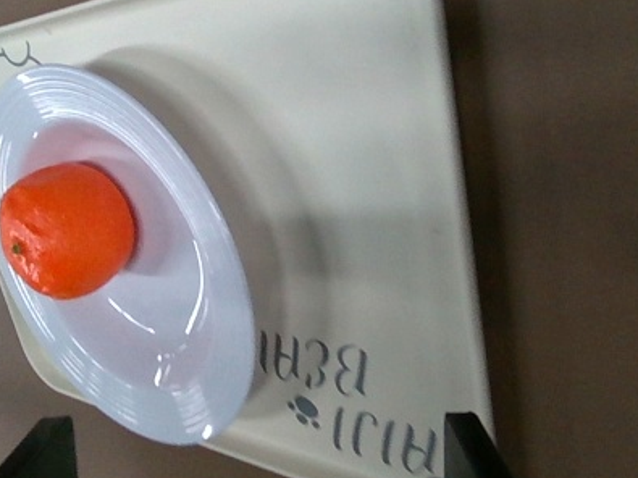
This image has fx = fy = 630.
How far is the plate at x=157, y=346 located from the orange at x=67, y=228, in meters?
Straight line: 0.10 m.
What's the actual width across the orange at x=67, y=228, in meters?
About 0.07 m, judging by the image.
please estimate depth for the plate at x=157, y=346
Use meters.
Roughly 0.38 m.
